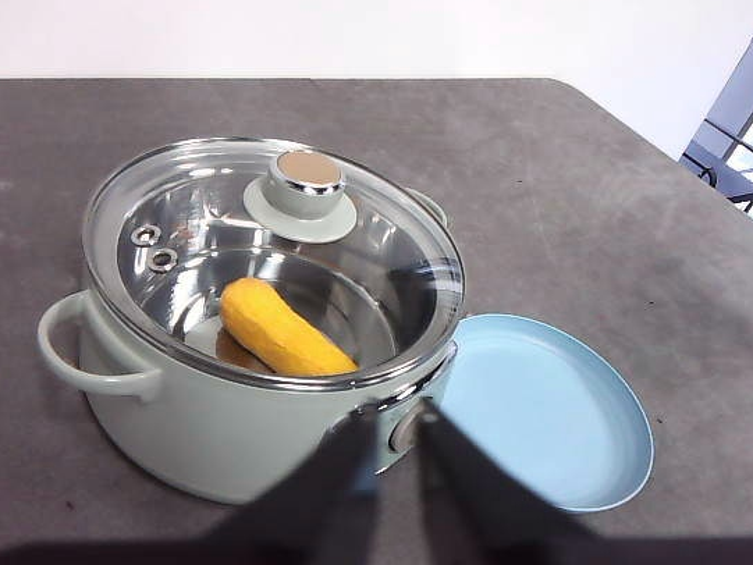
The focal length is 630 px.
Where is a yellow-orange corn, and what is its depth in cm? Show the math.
Position in the image: (284, 330)
Edge pixels: (262, 361), (301, 316)
Apparent span = √((301 - 262)² + (361 - 316)²) = 60 px
Real span ≈ 3.9 cm
Depth = focal length · real span / apparent span = 630 · 3.9 / 60 = 41.0 cm
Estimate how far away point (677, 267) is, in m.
0.80
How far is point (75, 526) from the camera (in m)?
0.38
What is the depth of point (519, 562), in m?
0.06
